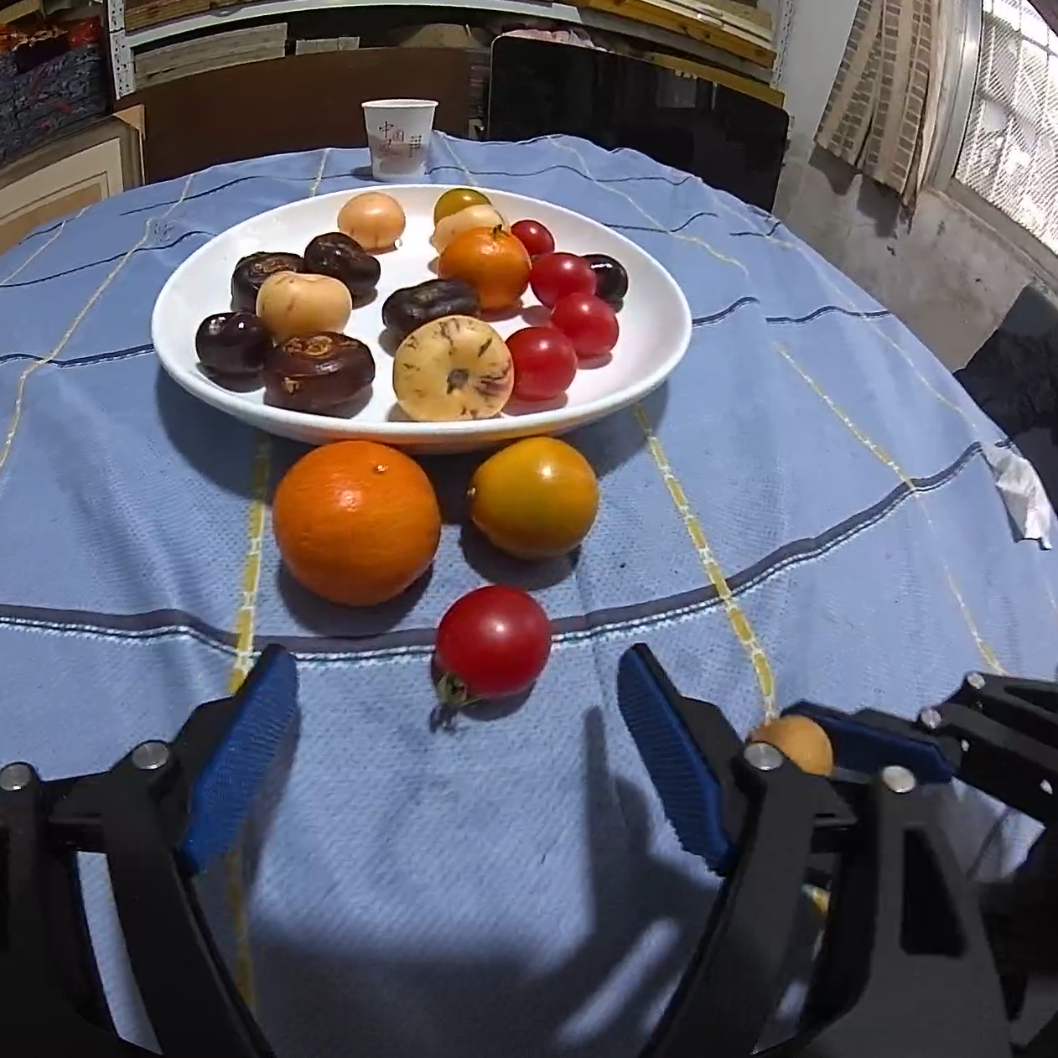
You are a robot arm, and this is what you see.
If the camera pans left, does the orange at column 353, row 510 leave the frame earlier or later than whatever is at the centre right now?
later
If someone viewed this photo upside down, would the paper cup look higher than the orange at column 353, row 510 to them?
no
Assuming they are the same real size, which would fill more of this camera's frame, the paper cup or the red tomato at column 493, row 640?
the red tomato
